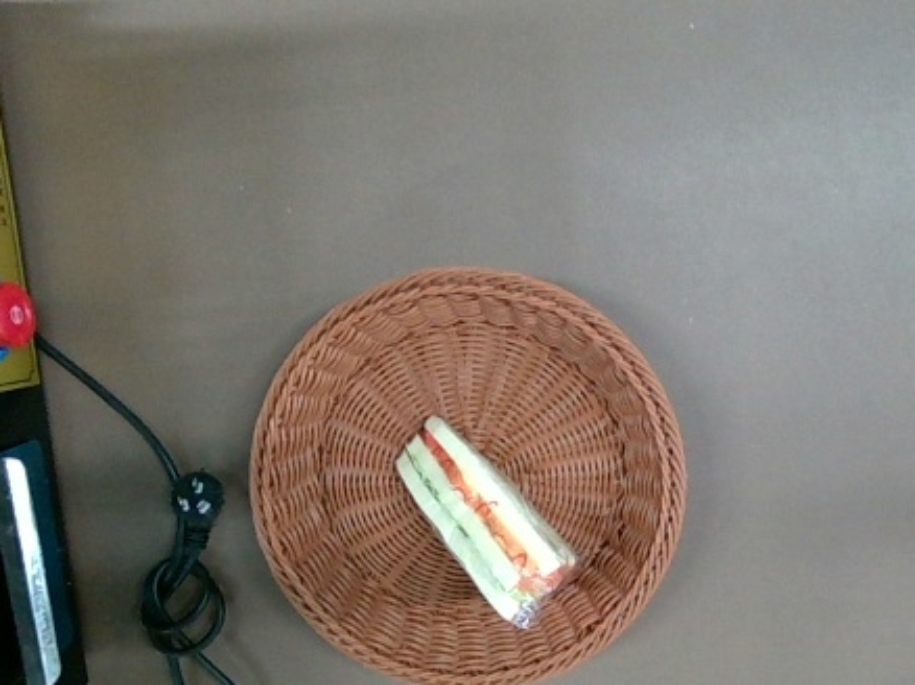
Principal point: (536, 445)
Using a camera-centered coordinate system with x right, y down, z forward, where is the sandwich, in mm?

(-33, 51, 507)

